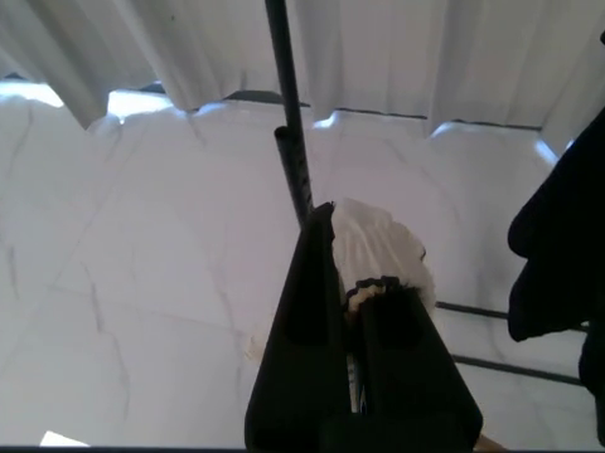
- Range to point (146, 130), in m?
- Maybe 1.657 m.
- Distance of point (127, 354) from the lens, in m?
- Maybe 1.199 m.
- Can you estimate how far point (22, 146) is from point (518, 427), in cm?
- Estimated: 202.8 cm.
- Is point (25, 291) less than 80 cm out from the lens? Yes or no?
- no
